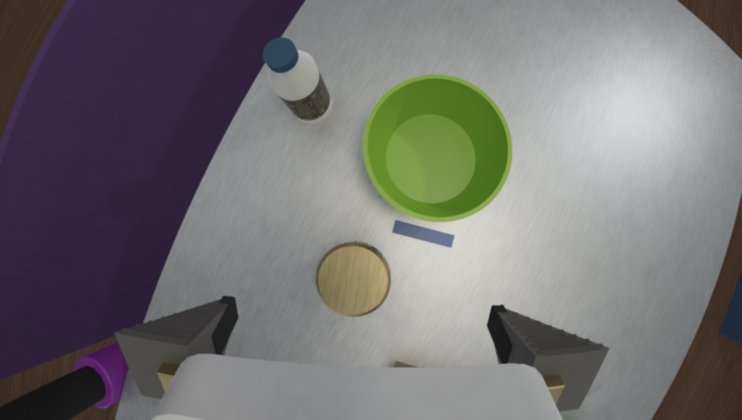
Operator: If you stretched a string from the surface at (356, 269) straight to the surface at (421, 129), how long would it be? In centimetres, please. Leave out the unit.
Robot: 18.1
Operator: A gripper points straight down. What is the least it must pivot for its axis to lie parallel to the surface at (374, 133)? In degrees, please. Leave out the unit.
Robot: 11
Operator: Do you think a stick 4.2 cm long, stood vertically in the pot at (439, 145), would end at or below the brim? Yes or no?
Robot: Yes.
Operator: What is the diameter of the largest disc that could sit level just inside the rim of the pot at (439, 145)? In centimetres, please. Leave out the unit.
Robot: 14.4
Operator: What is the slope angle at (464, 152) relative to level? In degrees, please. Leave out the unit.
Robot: 0
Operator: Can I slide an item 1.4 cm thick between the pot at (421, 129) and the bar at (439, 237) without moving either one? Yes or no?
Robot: Yes.
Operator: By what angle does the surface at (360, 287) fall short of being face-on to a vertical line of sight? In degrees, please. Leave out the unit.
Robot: 0
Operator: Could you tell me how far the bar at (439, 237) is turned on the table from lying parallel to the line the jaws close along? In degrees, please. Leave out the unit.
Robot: 13
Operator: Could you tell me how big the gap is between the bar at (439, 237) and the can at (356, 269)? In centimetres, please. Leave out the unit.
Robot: 2.6
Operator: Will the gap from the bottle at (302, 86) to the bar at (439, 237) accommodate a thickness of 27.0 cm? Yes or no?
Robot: No.
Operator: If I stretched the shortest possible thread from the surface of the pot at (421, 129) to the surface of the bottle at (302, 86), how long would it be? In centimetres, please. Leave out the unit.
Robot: 6.0
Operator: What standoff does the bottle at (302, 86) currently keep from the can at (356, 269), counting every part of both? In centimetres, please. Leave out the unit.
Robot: 15.1
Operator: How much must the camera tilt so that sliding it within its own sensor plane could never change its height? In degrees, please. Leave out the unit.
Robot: 3
